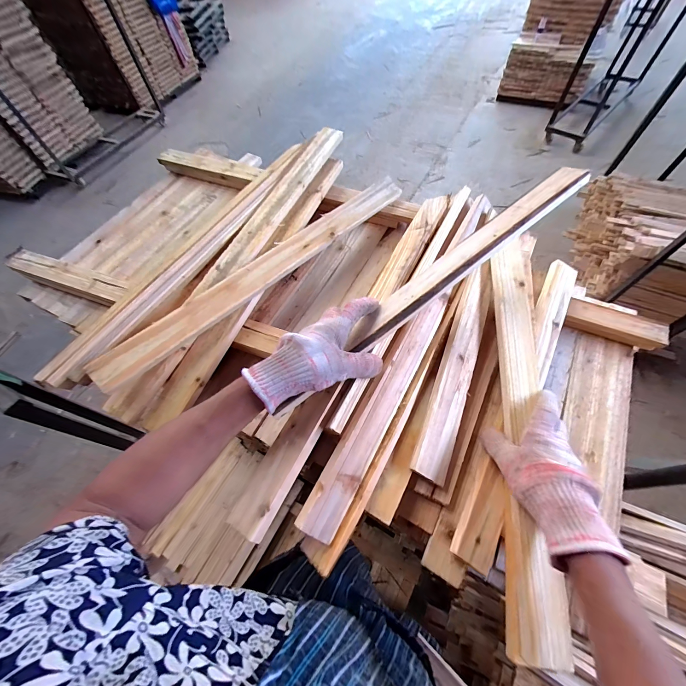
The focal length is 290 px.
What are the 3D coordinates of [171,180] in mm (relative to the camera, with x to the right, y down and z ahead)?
(-389, -370, 670)

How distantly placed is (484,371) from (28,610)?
46.5cm

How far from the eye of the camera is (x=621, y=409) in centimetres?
43.4

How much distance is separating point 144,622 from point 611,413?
0.583 meters

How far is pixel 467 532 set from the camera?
0.323 meters

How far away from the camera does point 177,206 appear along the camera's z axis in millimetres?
628

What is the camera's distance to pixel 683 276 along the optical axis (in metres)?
1.432

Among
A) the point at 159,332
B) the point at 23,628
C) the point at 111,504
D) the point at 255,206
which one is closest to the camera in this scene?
the point at 23,628

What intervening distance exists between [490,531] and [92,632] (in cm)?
35.3

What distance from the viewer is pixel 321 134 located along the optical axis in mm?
577

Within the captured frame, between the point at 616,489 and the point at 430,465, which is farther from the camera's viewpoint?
the point at 616,489

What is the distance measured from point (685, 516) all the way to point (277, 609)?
2.406 metres

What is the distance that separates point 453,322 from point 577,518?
0.244 m

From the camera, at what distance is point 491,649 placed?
28.42 inches

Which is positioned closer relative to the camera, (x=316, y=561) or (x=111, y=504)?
(x=111, y=504)

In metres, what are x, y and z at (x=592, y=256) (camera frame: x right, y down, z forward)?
(1.622, -0.565, 1.919)

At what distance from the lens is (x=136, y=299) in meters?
0.415

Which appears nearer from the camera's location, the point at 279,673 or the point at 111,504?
the point at 279,673

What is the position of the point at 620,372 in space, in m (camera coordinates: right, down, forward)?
(0.436, 0.047, 0.463)

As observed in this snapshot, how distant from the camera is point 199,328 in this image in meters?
0.396

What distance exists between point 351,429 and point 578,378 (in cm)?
38.4

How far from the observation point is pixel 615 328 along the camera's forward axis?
1.548 feet

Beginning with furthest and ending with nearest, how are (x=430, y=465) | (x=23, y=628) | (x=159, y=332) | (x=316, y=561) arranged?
1. (x=159, y=332)
2. (x=430, y=465)
3. (x=316, y=561)
4. (x=23, y=628)
